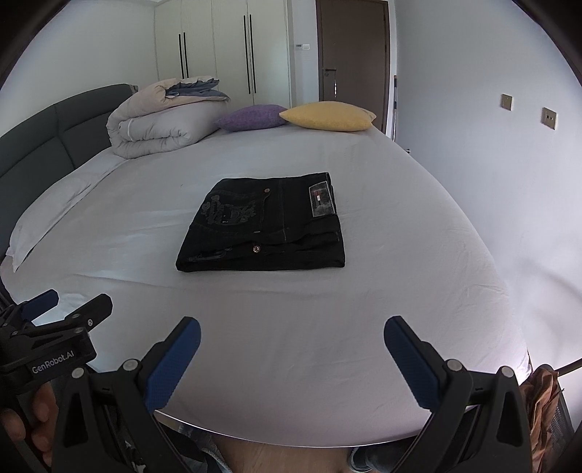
What distance is the bed located at (x=327, y=327) from the camera at, in millimeters?
Answer:
About 233 millimetres.
What distance is the spot at (x=355, y=152) from the camera at, in millimeters?
Answer:
About 642 millimetres.
What distance is the spot at (x=295, y=199) from the camera at, in millimeters?
Answer:
About 396 millimetres.
What distance is the spot at (x=391, y=427) from the camera at, in millimeters?
Answer:
About 146 millimetres.
What distance is the spot at (x=302, y=65) from the camera at, in millimeters?
Answer:
About 2036 millimetres.
What distance is the spot at (x=211, y=110) from the camera at, in millimeters?
Answer:
About 1067 millimetres.
distance from camera to the spot at (x=228, y=98), in millimeters?
Answer:
1184 millimetres, roughly.
